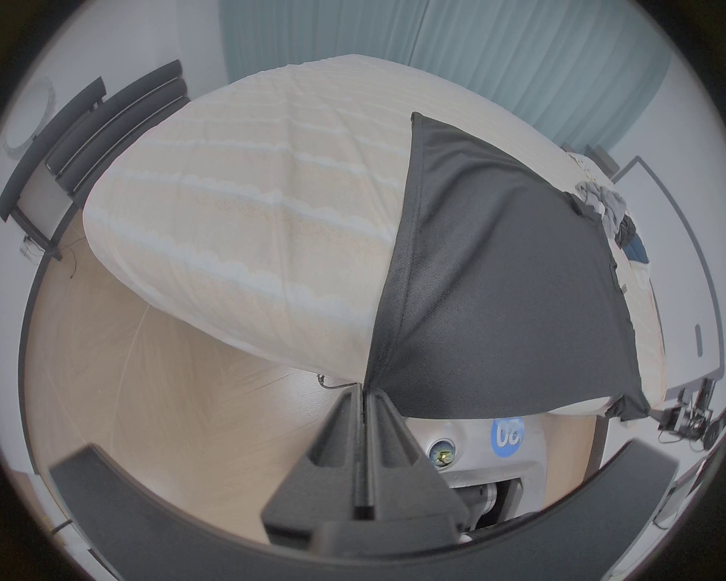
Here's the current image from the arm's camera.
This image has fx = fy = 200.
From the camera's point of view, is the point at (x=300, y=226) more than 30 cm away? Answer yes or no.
no
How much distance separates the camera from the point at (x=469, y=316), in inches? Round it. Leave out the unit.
6
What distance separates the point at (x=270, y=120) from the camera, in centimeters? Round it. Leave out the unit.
21
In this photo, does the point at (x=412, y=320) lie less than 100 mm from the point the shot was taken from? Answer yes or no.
no
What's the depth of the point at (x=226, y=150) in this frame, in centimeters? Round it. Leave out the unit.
18
